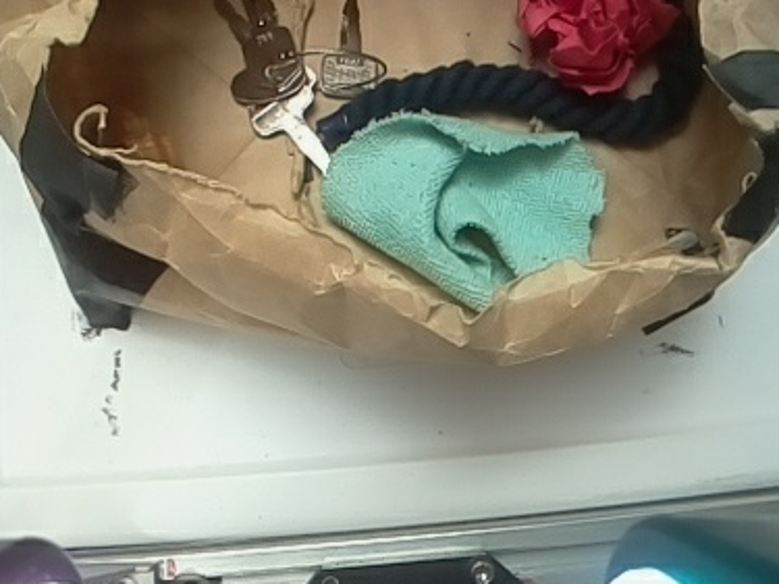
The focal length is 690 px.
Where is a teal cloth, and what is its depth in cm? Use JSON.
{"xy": [470, 204], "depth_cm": 27.8}
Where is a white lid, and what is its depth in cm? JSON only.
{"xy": [377, 425], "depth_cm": 28.4}
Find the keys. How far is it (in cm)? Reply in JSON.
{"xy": [277, 69], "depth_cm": 29.6}
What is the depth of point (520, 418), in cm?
28.2
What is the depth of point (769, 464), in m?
0.275
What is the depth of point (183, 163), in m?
0.296
